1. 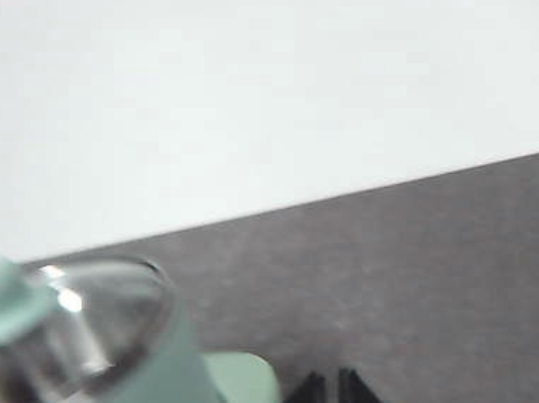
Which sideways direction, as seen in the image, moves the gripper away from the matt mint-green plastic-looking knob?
right
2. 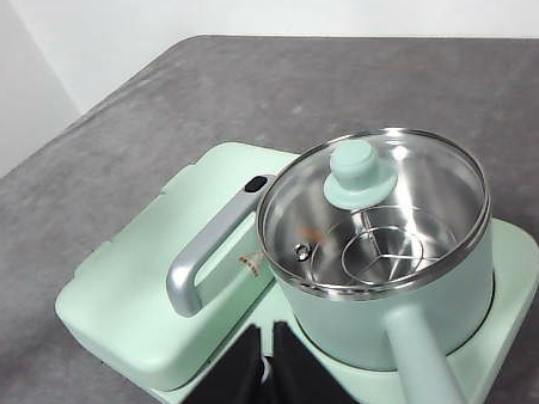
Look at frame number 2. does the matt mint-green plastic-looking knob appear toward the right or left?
right
